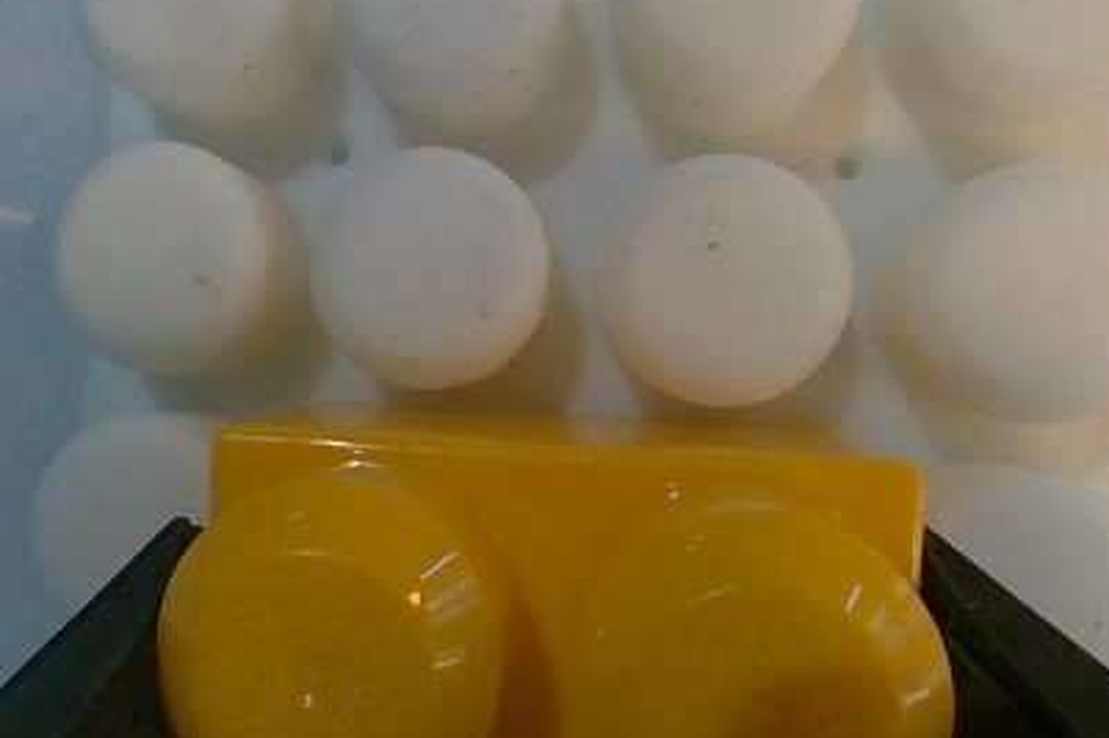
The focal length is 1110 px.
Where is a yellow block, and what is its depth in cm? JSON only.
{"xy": [667, 623], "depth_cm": 7.5}
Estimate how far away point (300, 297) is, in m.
0.131
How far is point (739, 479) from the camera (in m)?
0.087
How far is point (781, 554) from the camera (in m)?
0.075
